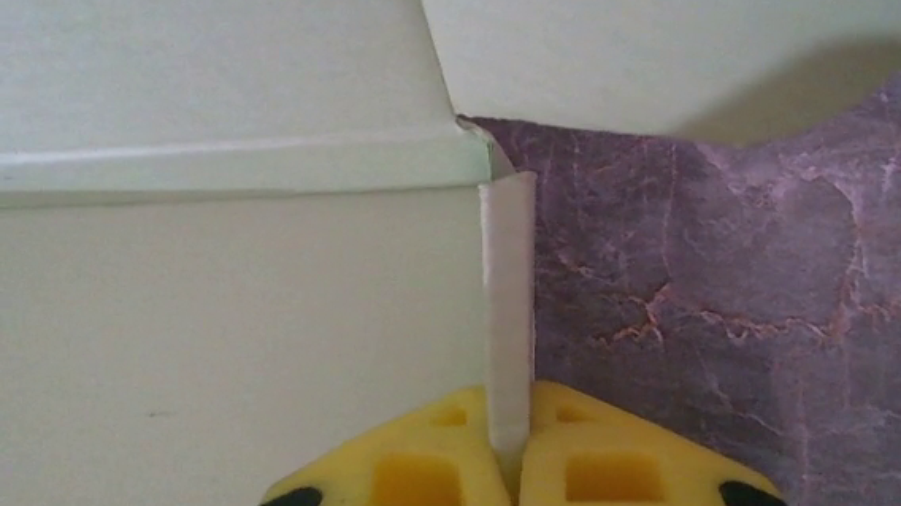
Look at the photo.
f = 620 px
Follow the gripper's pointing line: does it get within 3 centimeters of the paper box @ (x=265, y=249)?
No

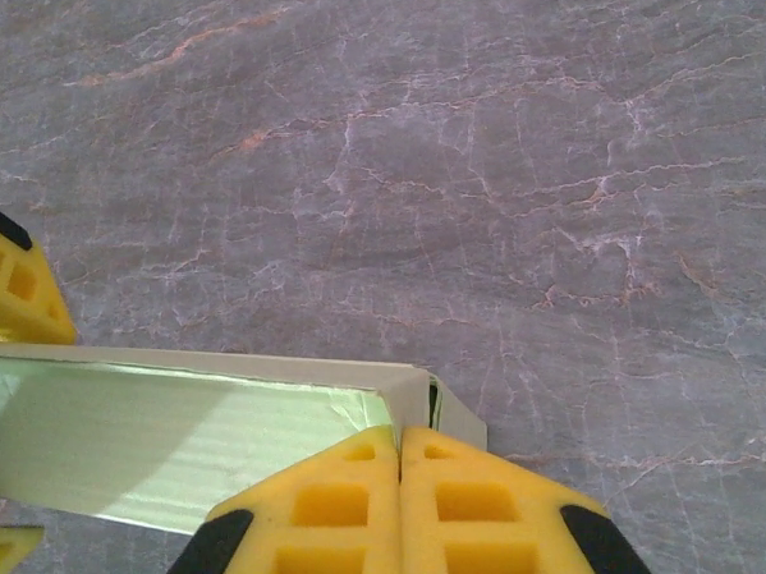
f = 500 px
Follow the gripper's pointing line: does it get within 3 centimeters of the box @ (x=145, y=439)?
No

